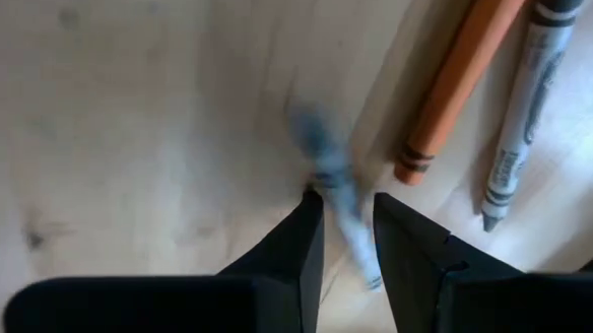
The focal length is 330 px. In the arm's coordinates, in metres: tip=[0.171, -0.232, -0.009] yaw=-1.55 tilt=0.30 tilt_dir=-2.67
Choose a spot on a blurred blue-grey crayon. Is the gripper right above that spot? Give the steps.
Blurred blue-grey crayon: at (336, 196)
Where the gripper would land: (352, 198)
Gap right in the picture ≈ -0.005 m
Gap up in the picture ≈ 0.002 m
Picture right, in the arm's axes = (cos(yaw), sin(yaw)) = (cos(-1.55), sin(-1.55)) = (0.021, -1.000)
Picture up, in the arm's axes = (-sin(yaw), cos(yaw)) = (1.000, 0.021)
Move = gap right × picture right + gap up × picture up = -0.005 × (0.021, -1.000) + 0.002 × (1.000, 0.021) = (0.002, 0.005) m
Goal = tip + move = (0.171, -0.232) + (0.002, 0.005) = (0.173, -0.227) m
Distance to move = √(0.002² + 0.005²) = 0.005 m
Lined up (within 0.02 m)? 0.005 < 0.02, so yes
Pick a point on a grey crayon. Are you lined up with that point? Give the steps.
Grey crayon: at (528, 88)
Where the gripper would land: (352, 198)
Gap right in the picture ≈ 0.045 m
Gap up in the picture ≈ 0.041 m
Picture right, in the arm's axes = (cos(yaw), sin(yaw)) = (cos(-1.55), sin(-1.55)) = (0.021, -1.000)
Picture up, in the arm's axes = (-sin(yaw), cos(yaw)) = (1.000, 0.021)
Move = gap right × picture right + gap up × picture up = 0.045 × (0.021, -1.000) + 0.041 × (1.000, 0.021) = (0.042, -0.044) m
Goal = tip + move = (0.171, -0.232) + (0.042, -0.044) = (0.213, -0.276) m
Distance to move = √(0.042² + (-0.044)²) = 0.061 m
Lined up (within 0.02 m)? 0.061 ≥ 0.02, so no
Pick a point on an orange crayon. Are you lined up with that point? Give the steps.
Orange crayon: at (458, 69)
Where the gripper would land: (352, 198)
Gap right in the picture ≈ 0.023 m
Gap up in the picture ≈ 0.048 m
Picture right, in the arm's axes = (cos(yaw), sin(yaw)) = (cos(-1.55), sin(-1.55)) = (0.021, -1.000)
Picture up, in the arm's axes = (-sin(yaw), cos(yaw)) = (1.000, 0.021)
Move = gap right × picture right + gap up × picture up = 0.023 × (0.021, -1.000) + 0.048 × (1.000, 0.021) = (0.048, -0.022) m
Goal = tip + move = (0.171, -0.232) + (0.048, -0.022) = (0.219, -0.254) m
Distance to move = √(0.048² + (-0.022)²) = 0.053 m
Lined up (within 0.02 m)? 0.053 ≥ 0.02, so no
